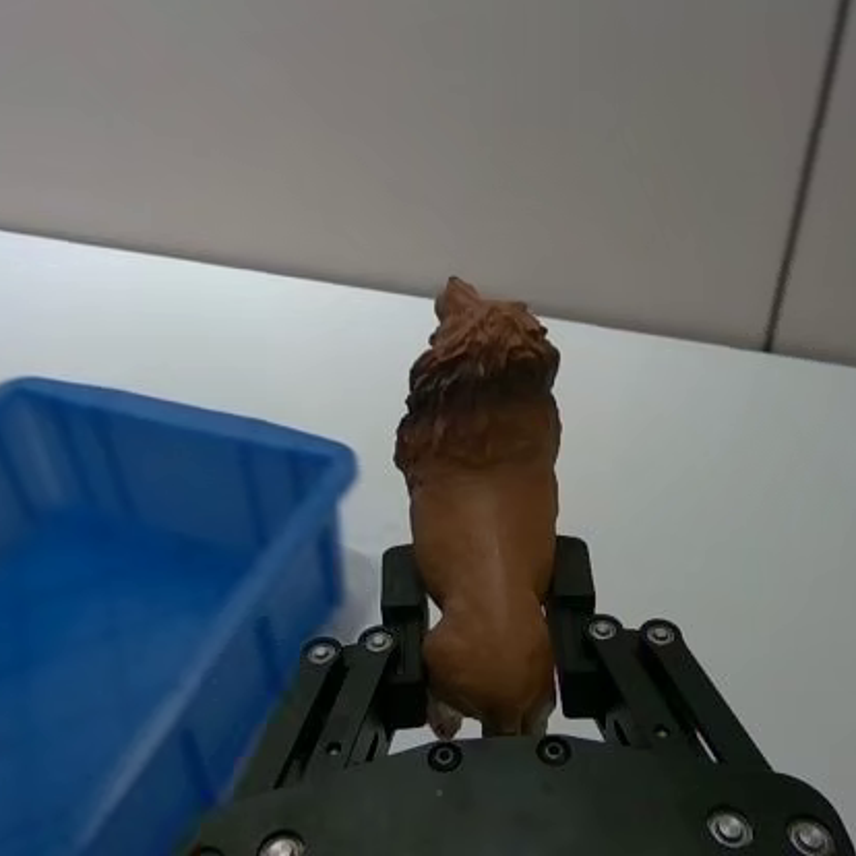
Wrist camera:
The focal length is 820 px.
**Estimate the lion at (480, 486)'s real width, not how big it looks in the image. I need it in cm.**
Edge to edge, the lion at (480, 486) spans 3 cm.

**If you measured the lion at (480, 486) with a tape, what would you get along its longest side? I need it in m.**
In real life, the lion at (480, 486) is about 0.08 m long.

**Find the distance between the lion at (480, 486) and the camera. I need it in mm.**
The depth of the lion at (480, 486) is 156 mm.

